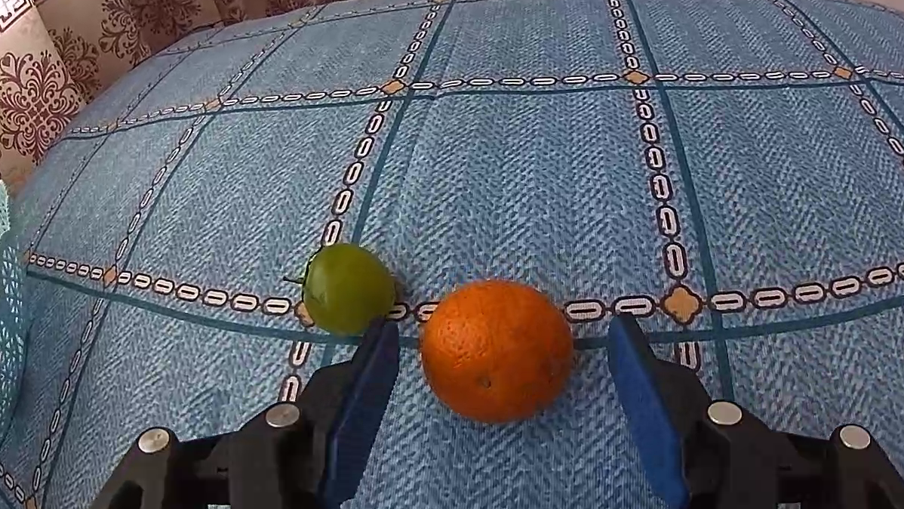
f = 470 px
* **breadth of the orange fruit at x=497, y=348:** 1.5 inches
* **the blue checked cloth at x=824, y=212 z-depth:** 5.9 inches
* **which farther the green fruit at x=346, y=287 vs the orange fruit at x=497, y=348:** the green fruit
